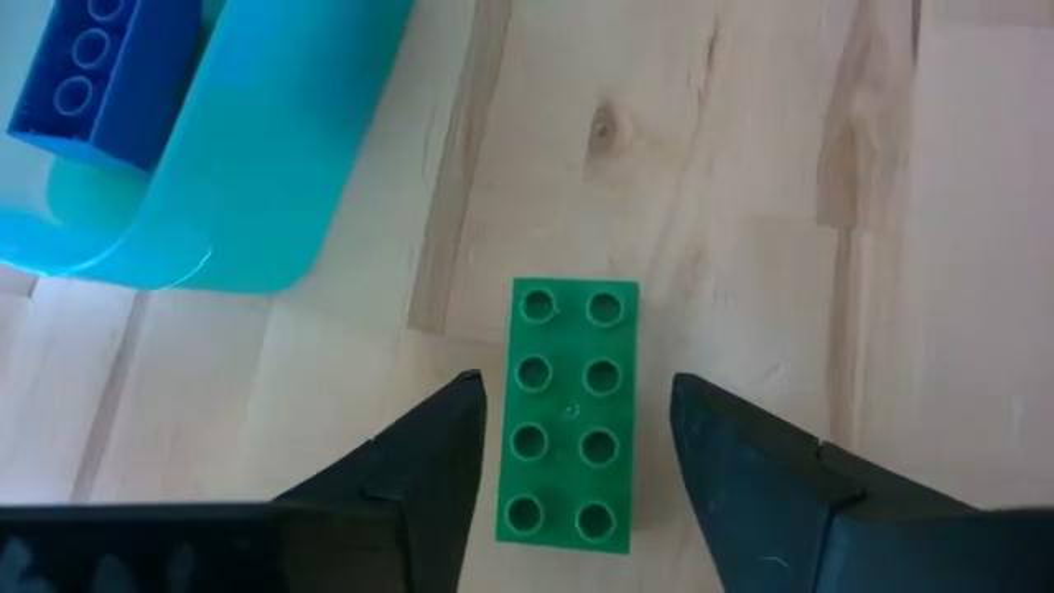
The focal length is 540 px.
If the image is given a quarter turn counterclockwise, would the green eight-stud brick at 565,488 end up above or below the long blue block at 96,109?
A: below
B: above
B
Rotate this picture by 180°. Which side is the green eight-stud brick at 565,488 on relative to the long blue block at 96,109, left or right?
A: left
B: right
A
